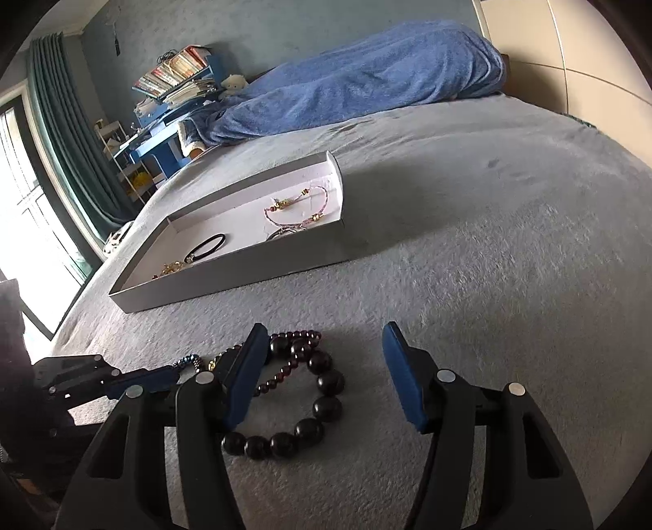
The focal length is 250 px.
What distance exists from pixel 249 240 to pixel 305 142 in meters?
0.401

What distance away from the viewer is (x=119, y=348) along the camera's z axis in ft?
0.664

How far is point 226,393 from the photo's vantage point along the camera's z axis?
0.069 metres

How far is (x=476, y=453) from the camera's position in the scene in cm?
7.2

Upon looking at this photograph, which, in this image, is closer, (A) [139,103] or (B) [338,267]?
(B) [338,267]

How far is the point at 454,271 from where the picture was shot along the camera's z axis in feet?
0.504

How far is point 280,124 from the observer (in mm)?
853

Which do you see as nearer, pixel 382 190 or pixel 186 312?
pixel 186 312

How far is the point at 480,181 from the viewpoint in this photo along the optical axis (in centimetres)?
22.6

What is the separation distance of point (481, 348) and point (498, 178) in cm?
21.4

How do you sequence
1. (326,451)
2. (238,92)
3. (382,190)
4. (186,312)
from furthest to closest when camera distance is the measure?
(238,92) > (382,190) > (186,312) > (326,451)

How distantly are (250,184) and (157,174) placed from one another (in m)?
2.111

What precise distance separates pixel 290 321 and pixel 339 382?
0.208 ft

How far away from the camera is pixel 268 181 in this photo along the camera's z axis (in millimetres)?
337

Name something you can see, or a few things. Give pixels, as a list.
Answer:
- dark bead bracelets (331,383)

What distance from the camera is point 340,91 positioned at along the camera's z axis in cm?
75.1

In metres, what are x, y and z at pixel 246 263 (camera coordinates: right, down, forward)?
(-0.061, -0.003, 0.193)

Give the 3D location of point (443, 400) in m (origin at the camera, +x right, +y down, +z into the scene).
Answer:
(0.038, 0.042, 0.064)
